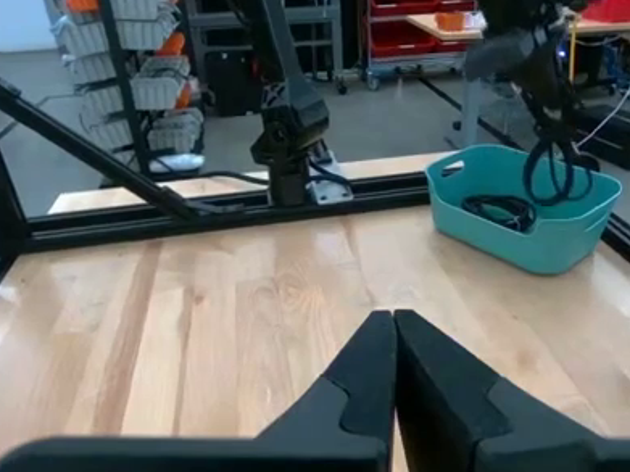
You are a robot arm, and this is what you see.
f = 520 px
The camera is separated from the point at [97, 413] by 42.6 cm.
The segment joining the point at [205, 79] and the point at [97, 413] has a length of 365.2 cm.
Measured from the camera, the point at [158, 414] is 41.9 cm away.
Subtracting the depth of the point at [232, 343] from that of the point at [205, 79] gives 330.7 cm.
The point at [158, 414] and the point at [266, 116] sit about 37.4 cm from each other.
